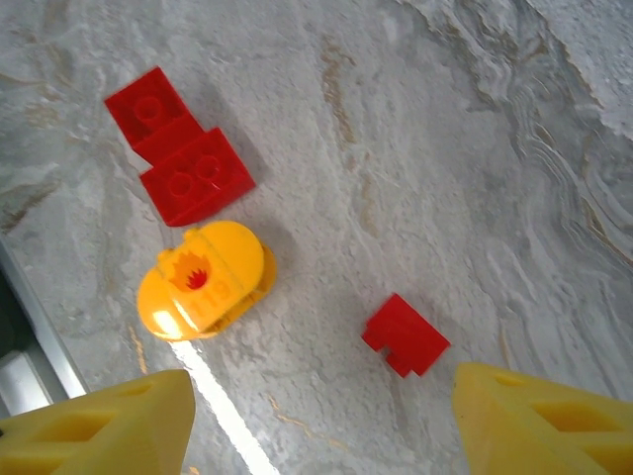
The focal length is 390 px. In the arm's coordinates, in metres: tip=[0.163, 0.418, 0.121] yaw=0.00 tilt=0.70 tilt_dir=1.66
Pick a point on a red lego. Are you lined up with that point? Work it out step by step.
Red lego: pixel (399, 329)
Where the gripper would land if it went straight down: (337, 360)
Offset right in the picture ~ 0.028 m
Offset up in the picture ~ 0.014 m
Picture right, in the arm's axes = (cos(yaw), sin(yaw)) = (cos(0.00), sin(0.00)) = (1.000, 0.000)
Picture up, in the arm's axes = (-sin(yaw), cos(yaw)) = (0.000, 1.000)
Move = offset right * picture right + offset up * picture up = 0.028 * (1.000, 0.000) + 0.014 * (0.000, 1.000) = (0.028, 0.014) m
Target = tip + move = (0.163, 0.418) + (0.028, 0.014) = (0.191, 0.432) m
Distance to move = sqrt(0.028**2 + 0.014**2) = 0.031 m
Lined up (within 0.02 m)? 0.031 >= 0.02, so no
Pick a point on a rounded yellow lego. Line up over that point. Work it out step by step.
Rounded yellow lego: pixel (203, 282)
Where the gripper would land if it went straight down: (337, 360)
Offset right in the picture ~ -0.058 m
Offset up in the picture ~ 0.035 m
Picture right, in the arm's axes = (cos(yaw), sin(yaw)) = (cos(0.00), sin(0.00)) = (1.000, 0.000)
Picture up, in the arm's axes = (-sin(yaw), cos(yaw)) = (0.000, 1.000)
Move = offset right * picture right + offset up * picture up = -0.058 * (1.000, 0.000) + 0.035 * (0.000, 1.000) = (-0.058, 0.035) m
Target = tip + move = (0.163, 0.418) + (-0.058, 0.035) = (0.105, 0.453) m
Distance to move = sqrt((-0.058)**2 + 0.035**2) = 0.068 m
Lined up before the move (within 0.02 m)? 0.068 >= 0.02, so no
